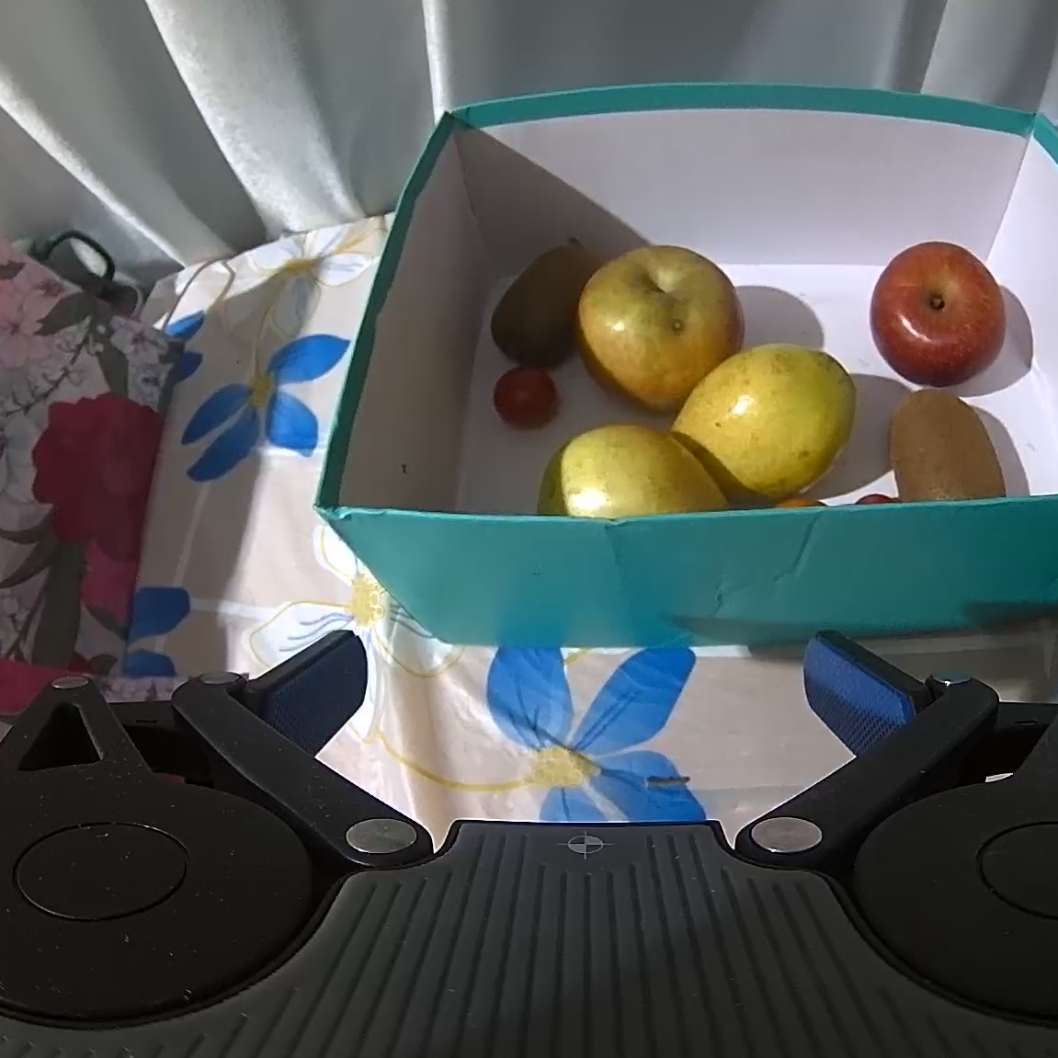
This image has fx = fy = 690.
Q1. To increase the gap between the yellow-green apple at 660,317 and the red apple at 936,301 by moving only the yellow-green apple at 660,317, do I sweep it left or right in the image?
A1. left

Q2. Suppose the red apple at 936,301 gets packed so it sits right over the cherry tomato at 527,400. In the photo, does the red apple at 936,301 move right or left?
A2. left

